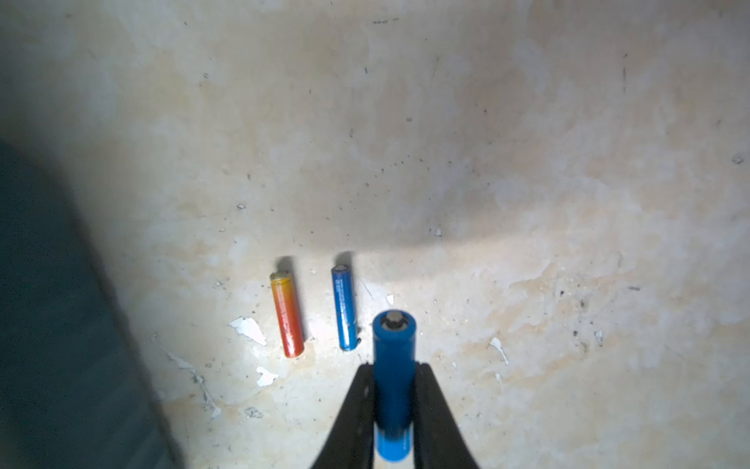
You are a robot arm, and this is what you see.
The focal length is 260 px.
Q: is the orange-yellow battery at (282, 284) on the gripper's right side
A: No.
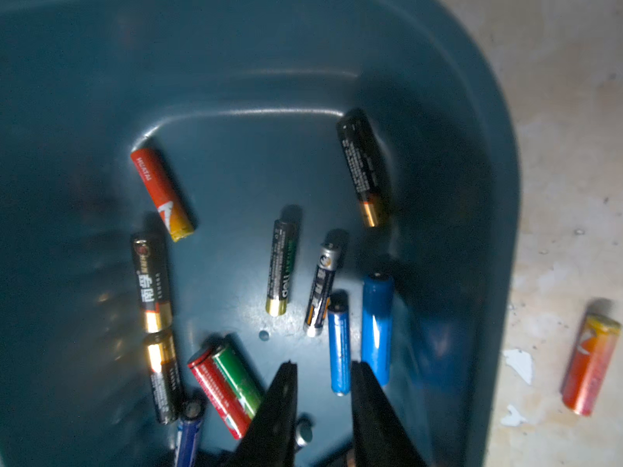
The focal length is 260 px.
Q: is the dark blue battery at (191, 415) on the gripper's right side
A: No.
